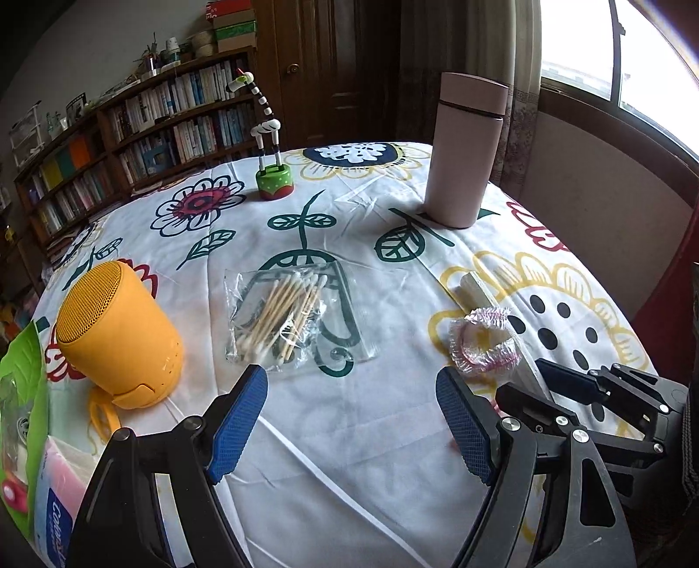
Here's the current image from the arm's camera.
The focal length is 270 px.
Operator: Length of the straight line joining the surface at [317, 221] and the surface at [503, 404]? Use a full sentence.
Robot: The actual distance between the surface at [317, 221] and the surface at [503, 404] is close to 23.0 cm.
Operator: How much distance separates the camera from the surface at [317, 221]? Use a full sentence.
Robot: Measured from the camera, the surface at [317, 221] is 26.4 cm away.
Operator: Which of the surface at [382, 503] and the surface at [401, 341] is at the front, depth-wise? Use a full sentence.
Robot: In the comparison between the surface at [382, 503] and the surface at [401, 341], the closer to the camera is the surface at [382, 503].
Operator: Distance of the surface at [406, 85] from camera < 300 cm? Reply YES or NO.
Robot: YES
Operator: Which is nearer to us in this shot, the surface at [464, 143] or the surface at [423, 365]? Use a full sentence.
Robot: Comparing how far the surface at [464, 143] and the surface at [423, 365] are from the camera, the nearer is the surface at [423, 365].
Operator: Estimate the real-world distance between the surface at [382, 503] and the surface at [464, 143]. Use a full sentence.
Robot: The distance from the surface at [382, 503] to the surface at [464, 143] is 27.2 cm.
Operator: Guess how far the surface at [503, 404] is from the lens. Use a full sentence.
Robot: Measured from the camera, the surface at [503, 404] is 13.0 cm away.
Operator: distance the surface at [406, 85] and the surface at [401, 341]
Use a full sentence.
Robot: The segment joining the surface at [406, 85] and the surface at [401, 341] has a length of 150.3 cm.
